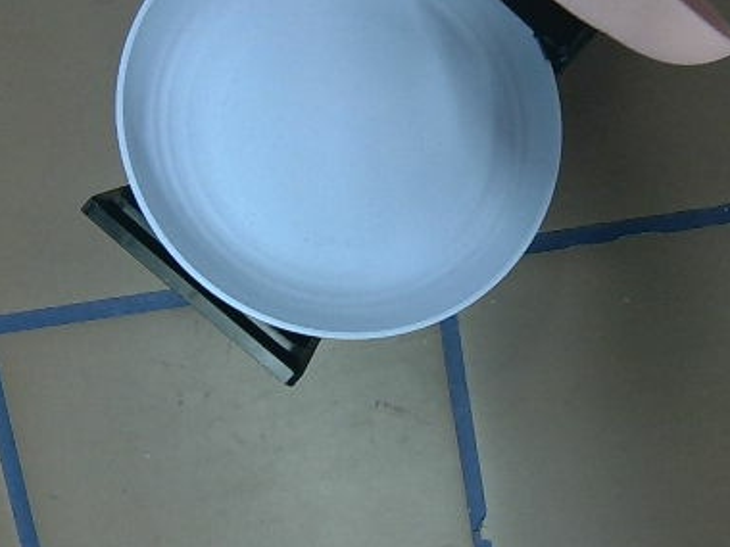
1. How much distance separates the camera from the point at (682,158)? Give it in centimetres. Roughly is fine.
Around 46 cm.
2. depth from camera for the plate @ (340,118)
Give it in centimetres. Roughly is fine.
Around 45 cm.
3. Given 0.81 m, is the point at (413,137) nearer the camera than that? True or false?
True.
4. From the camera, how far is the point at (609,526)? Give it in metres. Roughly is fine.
Around 0.49 m.
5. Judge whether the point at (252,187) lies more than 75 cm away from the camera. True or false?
False.
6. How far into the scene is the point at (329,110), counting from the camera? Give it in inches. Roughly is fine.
Around 18 in.
